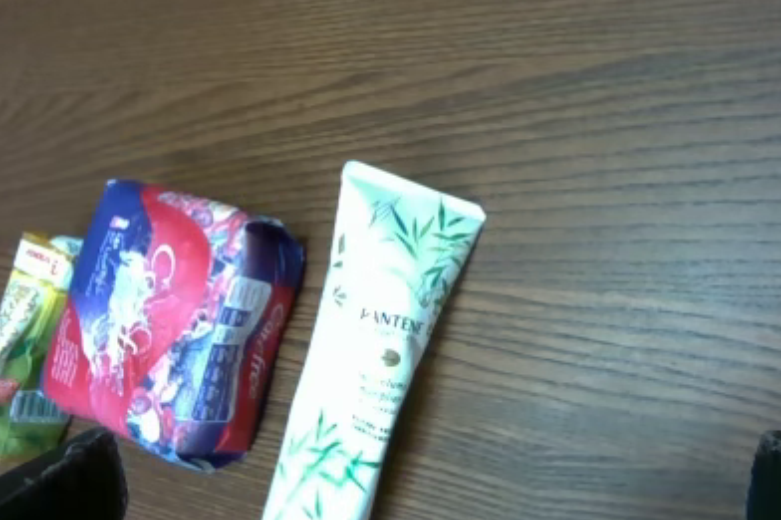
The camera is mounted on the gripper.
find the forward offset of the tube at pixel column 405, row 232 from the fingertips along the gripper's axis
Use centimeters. 20.4 centimeters.
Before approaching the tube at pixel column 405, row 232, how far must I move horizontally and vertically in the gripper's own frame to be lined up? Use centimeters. Left: 1.4 centimeters, down: 5.7 centimeters.
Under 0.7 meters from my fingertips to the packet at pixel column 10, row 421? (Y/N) Y.
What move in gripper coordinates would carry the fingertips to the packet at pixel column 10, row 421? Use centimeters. Left: 25.1 centimeters, down: 19.0 centimeters, forward: 22.4 centimeters.
